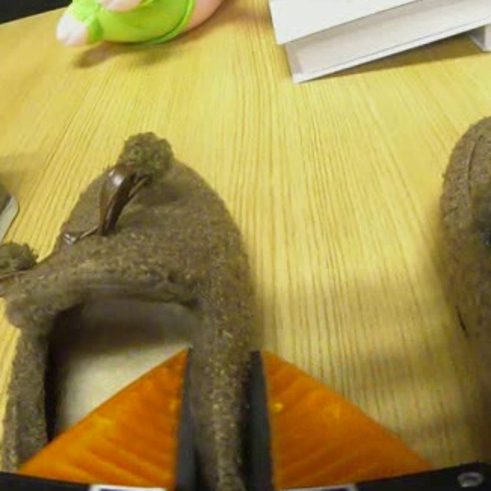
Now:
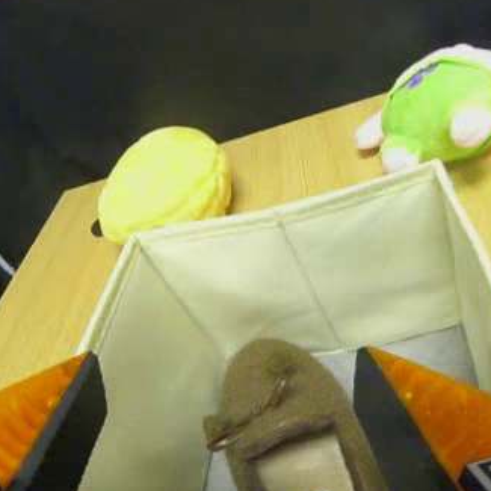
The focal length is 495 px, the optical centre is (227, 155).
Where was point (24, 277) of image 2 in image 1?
out of view
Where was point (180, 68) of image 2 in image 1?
out of view
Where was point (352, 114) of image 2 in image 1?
hidden
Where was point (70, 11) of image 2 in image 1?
out of view
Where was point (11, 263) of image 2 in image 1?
out of view
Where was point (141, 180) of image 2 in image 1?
out of view
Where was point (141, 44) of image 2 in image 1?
out of view
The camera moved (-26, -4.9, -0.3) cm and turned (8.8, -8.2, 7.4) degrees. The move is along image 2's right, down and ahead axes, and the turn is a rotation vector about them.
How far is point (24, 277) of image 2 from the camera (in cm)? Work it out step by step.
Same point in image 1: out of view, so can't triangulate
Estimated depth ≈ 64.2 cm
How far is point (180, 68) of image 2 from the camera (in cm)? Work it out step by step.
Same point in image 1: out of view, so can't triangulate
Estimated depth ≈ 78.7 cm
